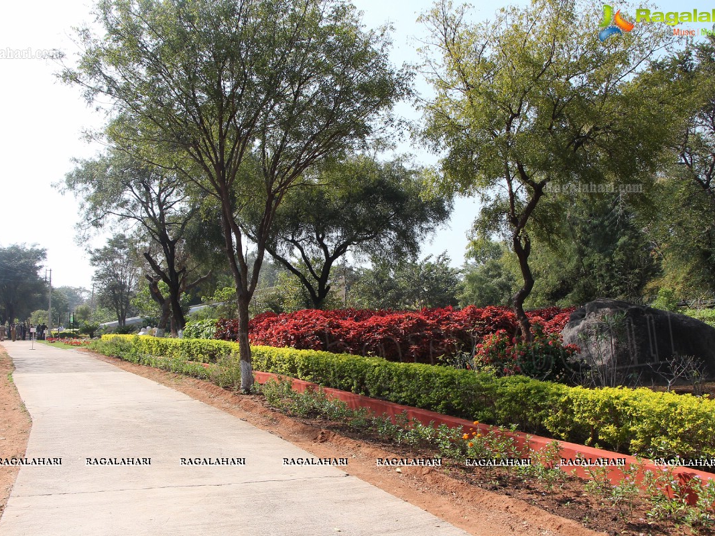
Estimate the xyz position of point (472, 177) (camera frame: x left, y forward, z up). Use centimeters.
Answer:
(-188, 926, 149)

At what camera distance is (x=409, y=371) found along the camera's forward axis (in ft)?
24.5

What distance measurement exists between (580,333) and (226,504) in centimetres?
692

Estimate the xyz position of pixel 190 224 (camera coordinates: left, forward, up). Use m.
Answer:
(6.89, 23.23, 1.81)

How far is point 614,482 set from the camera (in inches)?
178

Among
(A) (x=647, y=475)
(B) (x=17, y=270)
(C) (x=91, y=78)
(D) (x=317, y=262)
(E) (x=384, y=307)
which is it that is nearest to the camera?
(A) (x=647, y=475)

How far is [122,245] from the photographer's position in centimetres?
3113

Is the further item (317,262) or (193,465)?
(317,262)

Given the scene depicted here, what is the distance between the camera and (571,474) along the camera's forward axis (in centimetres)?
490

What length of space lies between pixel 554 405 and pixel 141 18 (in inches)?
329

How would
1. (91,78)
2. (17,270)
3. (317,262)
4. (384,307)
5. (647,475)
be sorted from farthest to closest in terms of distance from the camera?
(17,270), (384,307), (317,262), (91,78), (647,475)

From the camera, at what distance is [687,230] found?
71.9 feet

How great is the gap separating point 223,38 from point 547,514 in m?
8.01

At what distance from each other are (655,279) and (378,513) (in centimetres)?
2769

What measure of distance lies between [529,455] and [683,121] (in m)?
7.63

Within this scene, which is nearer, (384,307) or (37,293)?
(384,307)

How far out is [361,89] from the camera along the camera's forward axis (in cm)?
993

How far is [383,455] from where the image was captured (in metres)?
6.06

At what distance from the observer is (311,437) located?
694 centimetres

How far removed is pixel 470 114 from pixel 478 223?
240 centimetres

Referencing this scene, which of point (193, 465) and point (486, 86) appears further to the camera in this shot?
point (486, 86)

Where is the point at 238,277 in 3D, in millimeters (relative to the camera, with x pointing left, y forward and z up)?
(2200, 10376, -167)

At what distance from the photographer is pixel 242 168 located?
1212 cm
